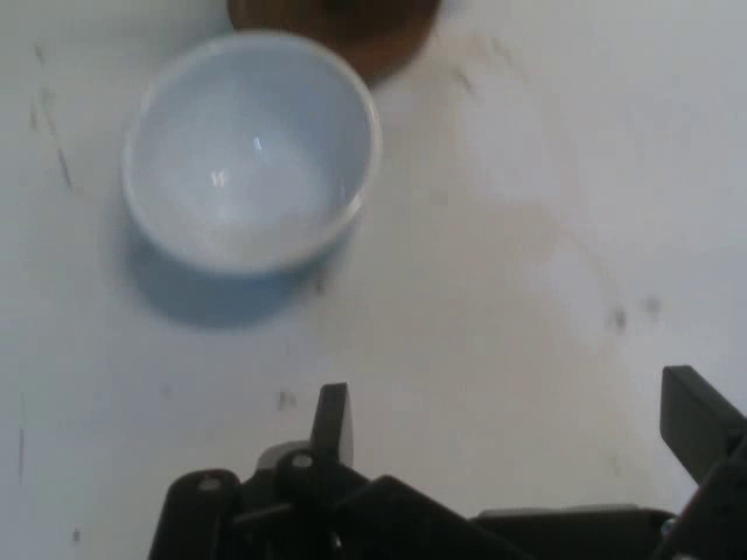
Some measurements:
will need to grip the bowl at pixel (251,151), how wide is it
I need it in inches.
Somewhere near 5.4 inches.
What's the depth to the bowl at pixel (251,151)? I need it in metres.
Roughly 0.454 metres.
